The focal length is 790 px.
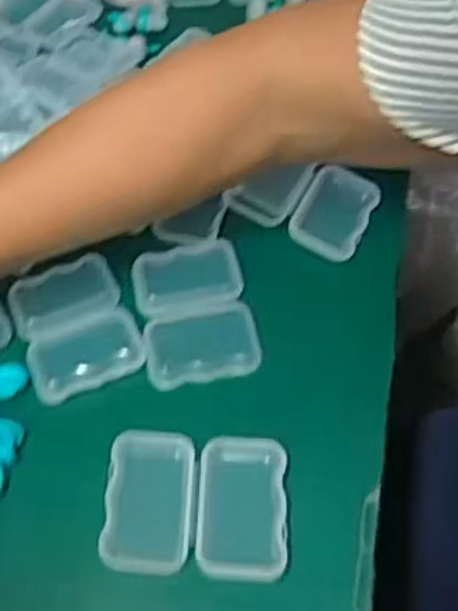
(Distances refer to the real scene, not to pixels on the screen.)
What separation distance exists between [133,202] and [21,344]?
102mm

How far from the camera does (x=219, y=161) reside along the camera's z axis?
0.361 meters

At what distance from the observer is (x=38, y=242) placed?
350mm

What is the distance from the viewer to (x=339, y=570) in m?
0.369

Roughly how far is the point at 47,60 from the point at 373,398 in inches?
11.85

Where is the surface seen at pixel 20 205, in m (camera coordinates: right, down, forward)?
(-0.091, -0.043, 0.340)

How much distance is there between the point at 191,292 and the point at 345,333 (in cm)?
7.9

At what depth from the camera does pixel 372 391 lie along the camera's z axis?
0.392 meters

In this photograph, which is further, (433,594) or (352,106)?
(433,594)

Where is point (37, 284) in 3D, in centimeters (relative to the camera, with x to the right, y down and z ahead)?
(-10.3, -1.1, 42.3)

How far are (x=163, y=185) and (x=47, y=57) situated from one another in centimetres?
20.7

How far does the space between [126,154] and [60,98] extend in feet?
0.561

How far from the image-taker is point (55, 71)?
19.78 inches

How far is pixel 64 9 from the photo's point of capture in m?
0.549

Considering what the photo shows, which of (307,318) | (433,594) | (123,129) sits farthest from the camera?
(433,594)

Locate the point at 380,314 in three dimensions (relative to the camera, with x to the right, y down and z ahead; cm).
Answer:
(7.6, 0.3, 41.6)

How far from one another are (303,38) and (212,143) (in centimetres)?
6.1

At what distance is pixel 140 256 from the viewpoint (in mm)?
427

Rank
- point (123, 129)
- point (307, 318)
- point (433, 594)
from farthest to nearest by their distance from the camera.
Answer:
point (433, 594) → point (307, 318) → point (123, 129)

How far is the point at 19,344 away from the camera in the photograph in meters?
0.406

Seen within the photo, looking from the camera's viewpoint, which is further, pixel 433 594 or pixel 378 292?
pixel 433 594

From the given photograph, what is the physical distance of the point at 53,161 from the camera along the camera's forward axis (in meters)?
0.342

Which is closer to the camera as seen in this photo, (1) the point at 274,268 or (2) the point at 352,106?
(2) the point at 352,106
